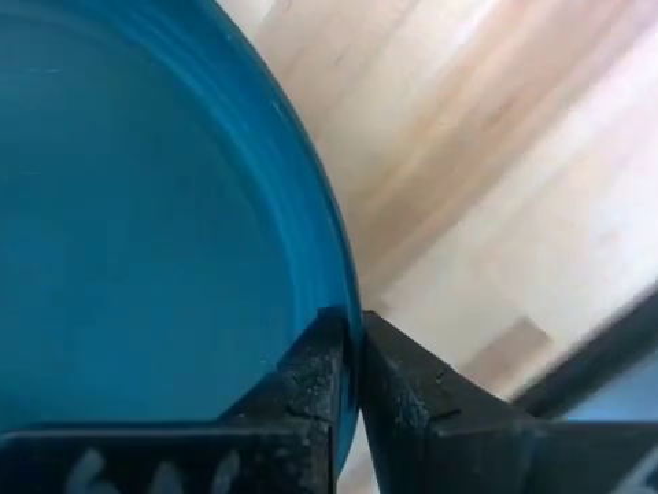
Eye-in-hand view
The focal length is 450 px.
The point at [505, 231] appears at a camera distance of 136 mm.
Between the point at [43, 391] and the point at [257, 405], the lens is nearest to the point at [257, 405].
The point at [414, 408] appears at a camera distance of 62 mm.
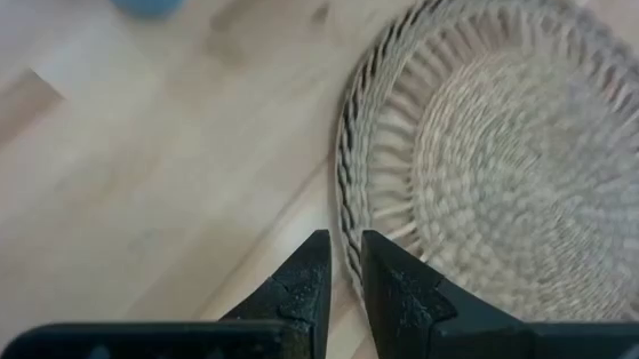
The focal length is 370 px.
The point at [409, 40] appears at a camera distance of 286 mm.
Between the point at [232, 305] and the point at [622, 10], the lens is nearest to the point at [232, 305].
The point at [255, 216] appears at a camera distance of 237 mm.
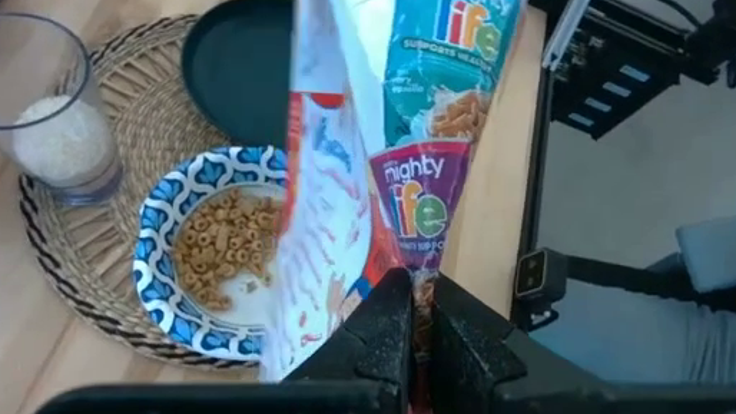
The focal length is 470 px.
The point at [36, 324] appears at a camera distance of 360 mm.
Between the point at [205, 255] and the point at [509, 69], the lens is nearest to the point at [205, 255].
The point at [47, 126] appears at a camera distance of 278 mm.
